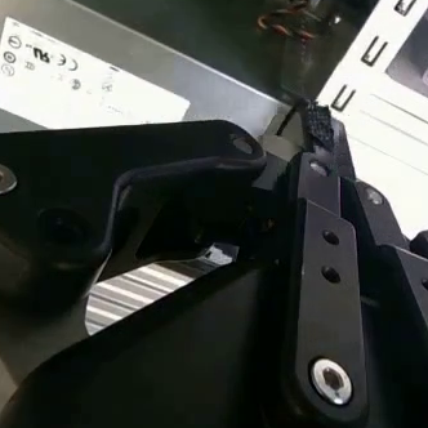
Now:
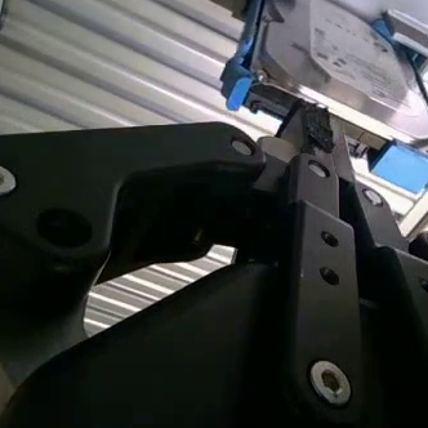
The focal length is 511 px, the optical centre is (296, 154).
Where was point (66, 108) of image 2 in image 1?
hidden
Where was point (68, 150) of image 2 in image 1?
on the gripper
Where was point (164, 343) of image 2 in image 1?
on the gripper
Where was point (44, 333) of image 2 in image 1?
on the gripper
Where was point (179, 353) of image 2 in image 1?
on the gripper
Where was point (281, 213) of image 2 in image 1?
on the gripper
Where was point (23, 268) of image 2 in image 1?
on the gripper
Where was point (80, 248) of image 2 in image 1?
on the gripper
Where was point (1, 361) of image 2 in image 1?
on the gripper
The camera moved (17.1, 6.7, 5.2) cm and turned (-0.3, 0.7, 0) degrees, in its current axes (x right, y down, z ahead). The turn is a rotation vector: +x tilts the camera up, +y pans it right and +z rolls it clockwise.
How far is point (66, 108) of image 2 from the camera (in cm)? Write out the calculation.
Match in image 1: hidden, so can't triangulate
Depth ≈ 38.3 cm
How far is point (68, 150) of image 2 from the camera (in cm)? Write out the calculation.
Match in image 1: it moves with the camera, so can't triangulate
Depth ≈ 8.2 cm
